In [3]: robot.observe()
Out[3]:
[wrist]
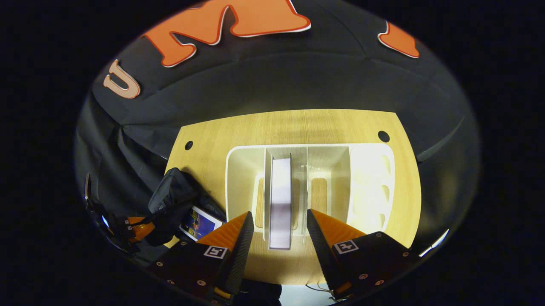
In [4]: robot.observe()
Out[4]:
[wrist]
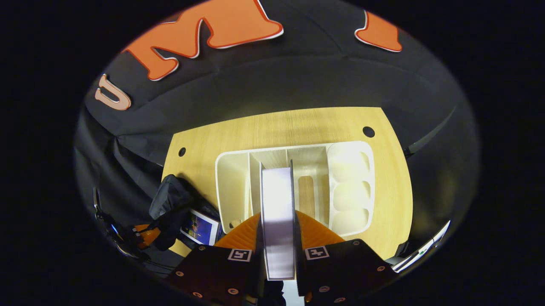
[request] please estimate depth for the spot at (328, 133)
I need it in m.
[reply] 0.48
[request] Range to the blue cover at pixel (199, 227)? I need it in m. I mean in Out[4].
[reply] 0.38
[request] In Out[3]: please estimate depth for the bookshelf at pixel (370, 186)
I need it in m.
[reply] 0.21
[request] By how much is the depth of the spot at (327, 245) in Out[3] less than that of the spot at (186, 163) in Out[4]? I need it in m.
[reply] 0.48
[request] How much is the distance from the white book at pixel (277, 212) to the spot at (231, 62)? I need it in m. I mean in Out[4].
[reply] 0.35
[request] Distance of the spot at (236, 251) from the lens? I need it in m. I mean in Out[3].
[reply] 0.07
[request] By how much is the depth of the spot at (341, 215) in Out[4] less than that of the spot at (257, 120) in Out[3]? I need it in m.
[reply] 0.31
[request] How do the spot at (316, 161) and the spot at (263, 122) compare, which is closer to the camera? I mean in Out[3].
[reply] spot at (316, 161)
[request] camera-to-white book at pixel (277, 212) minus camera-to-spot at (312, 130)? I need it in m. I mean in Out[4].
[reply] -0.37
